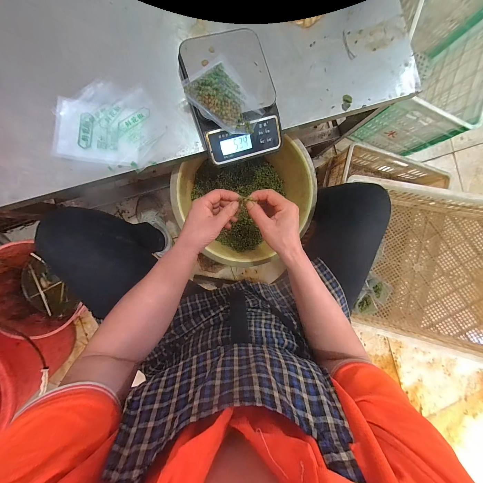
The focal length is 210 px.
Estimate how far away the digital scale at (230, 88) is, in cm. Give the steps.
Edges: (213, 33), (246, 159)
Actual size ≈ 24.1 cm
Apparent size = √((246 − 213)² + (159 − 33)²) = 130 px
Distance from the camera = focal length × actual size / apparent size = 210 × 24.1 / 130 = 38.9 cm
